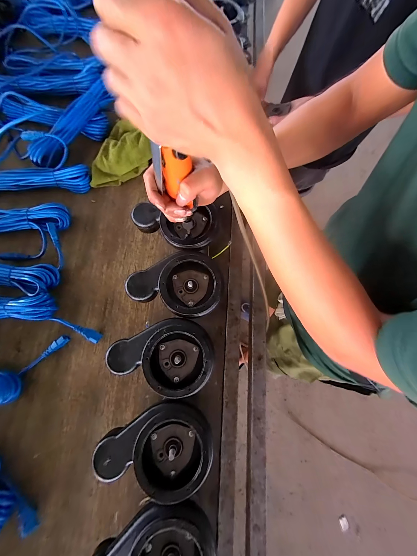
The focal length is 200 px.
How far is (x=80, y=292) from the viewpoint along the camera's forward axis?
52.8 centimetres

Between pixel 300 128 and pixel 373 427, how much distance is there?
167.8cm

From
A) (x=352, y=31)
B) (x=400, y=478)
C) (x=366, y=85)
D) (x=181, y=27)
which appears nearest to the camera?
(x=181, y=27)

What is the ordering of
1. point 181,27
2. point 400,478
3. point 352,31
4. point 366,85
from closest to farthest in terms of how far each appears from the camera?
point 181,27, point 366,85, point 352,31, point 400,478

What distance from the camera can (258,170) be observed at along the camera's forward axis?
0.574 feet

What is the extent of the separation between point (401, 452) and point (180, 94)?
1.924 metres

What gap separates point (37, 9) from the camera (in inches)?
29.06

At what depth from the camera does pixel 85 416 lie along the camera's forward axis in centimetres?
46.3

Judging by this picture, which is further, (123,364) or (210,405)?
(210,405)

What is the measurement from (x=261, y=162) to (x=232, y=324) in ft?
1.368

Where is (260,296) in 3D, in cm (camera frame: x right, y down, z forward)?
(14.0, 5.0, 54.4)

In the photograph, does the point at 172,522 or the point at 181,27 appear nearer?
the point at 181,27

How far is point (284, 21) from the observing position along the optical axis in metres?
0.530

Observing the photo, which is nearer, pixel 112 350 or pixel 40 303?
pixel 112 350

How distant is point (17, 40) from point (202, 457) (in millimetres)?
1312

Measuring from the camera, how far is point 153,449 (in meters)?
0.312

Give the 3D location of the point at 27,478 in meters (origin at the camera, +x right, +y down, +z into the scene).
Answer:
(-0.394, 0.438, 0.443)

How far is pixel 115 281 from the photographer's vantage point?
1.782ft

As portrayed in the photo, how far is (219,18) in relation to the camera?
14.1 centimetres

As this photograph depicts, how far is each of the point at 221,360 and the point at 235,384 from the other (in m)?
0.063

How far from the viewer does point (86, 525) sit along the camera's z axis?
16.44 inches

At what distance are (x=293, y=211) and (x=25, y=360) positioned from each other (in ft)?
2.171

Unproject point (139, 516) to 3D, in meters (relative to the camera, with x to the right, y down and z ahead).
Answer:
(-0.097, 0.337, 0.286)
